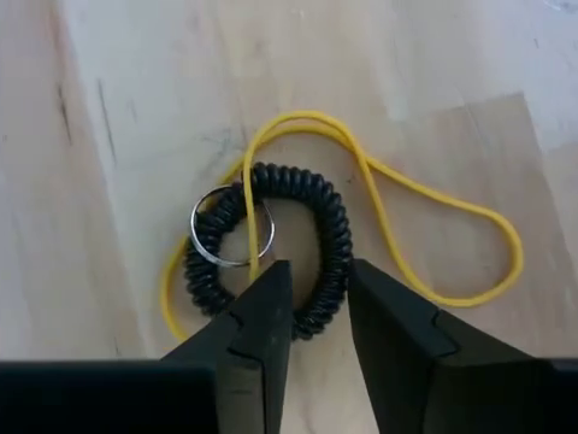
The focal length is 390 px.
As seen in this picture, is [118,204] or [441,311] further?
[118,204]

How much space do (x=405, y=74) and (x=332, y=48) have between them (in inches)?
0.94

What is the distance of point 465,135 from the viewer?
0.121m

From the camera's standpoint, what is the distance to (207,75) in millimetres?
123

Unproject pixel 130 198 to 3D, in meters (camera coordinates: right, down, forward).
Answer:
(-0.049, -0.006, 0.122)

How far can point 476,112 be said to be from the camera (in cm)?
12.2

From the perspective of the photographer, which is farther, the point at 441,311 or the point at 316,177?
the point at 316,177

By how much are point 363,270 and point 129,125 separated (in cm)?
8.4

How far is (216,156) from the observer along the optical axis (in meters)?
0.122

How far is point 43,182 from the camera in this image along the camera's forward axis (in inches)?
4.82

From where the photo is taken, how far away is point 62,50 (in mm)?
124

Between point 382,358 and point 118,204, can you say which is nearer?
point 382,358

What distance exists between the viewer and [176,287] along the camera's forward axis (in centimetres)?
11.9

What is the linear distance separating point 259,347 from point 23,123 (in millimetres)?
111

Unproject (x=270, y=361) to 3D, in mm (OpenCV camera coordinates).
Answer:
(-3, 25, 68)

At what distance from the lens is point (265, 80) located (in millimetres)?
123

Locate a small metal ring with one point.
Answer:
[218,227]

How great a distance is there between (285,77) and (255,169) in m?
0.033
